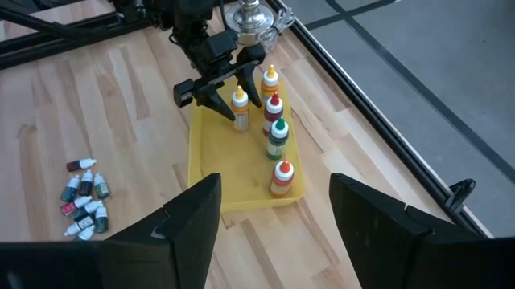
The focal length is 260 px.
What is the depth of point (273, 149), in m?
0.47
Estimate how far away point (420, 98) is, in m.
1.67
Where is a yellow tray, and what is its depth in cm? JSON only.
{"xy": [228, 151], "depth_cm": 51.5}
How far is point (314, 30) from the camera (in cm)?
195.8
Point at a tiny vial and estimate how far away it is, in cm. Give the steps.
Position in the image: (68, 193)
Opposite edges: (65, 201), (78, 175)
Size in pixels = √((78 − 65)² + (201 − 175)²) = 29 px
Real size ≈ 4.8 cm
Distance from the camera = focal length × real size / size in pixels = 260 × 4.8 / 29 = 43.0 cm
